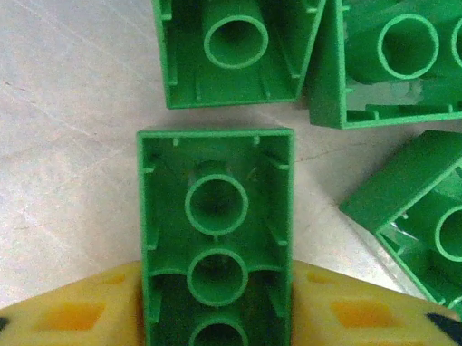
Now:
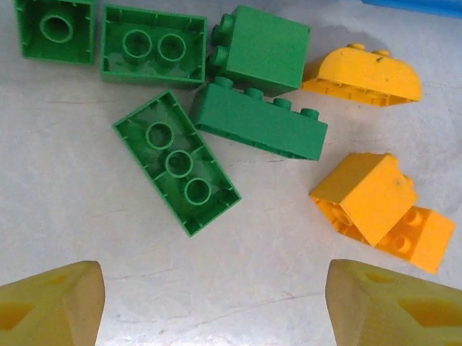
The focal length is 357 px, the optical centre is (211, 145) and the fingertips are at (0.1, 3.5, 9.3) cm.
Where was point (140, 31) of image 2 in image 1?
[413, 16]
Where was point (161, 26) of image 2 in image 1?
out of view
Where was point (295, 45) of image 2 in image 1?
out of view
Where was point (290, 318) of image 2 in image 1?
out of view
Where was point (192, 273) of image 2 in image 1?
out of view
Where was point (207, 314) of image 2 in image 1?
out of view
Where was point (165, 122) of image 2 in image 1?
out of view
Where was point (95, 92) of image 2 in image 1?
[296, 146]
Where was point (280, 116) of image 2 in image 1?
out of view
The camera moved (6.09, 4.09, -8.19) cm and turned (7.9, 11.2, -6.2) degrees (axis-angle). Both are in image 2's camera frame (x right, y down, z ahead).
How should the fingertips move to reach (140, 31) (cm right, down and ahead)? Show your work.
In image 1: (413, 16)
Lens distortion: small
With the camera's turn undone = (413, 16) rotated by (-7.9, -11.2, 6.2) degrees = (333, 94)
Disparity in x = 333 − 140 = 193 px
Pixels from centre = 333 − 211 = 122 px
Depth = (focal length × move right − pixels from centre × move ahead) ÷ disparity = (357 × 6.09 − 122 × (-8.19)) ÷ 193 = (2174.13 − (-999.18)) ÷ 193 = 3173.31 ÷ 193 = 16.4 cm
Right of the camera = (x − centre x) × depth ÷ focal length = (140 − 211) × 16.4 ÷ 357 = -3.3 cm
Down from the camera = (y − centre y) × depth ÷ focal length = (31 − 145) × 16.4 ÷ 357 = -5.2 cm
From the fingertips = (right, down, depth) − fingertips = (-3.3, -5.2, 16.4) − (0.1, 3.5, 9.3) = (-3.4, -8.7, 7.1) cm
Between the fingers? no
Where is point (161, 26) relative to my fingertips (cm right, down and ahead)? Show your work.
In image 1: out of view, so can't triangulate
Depth by eye ≈ 17.3 cm
Right of the camera = (x − centre x) × depth ÷ focal length = (161 − 211) × 17.3 ÷ 357 = -2.4 cm
Down from the camera = (y − centre y) × depth ÷ focal length = (26 − 145) × 17.3 ÷ 357 = -5.8 cm
From the fingertips = (right, down, depth) − fingertips = (-2.4, -5.8, 17.3) − (0.1, 3.5, 9.3) = (-2.5, -9.3, 8.0) cm
Between the fingers? no
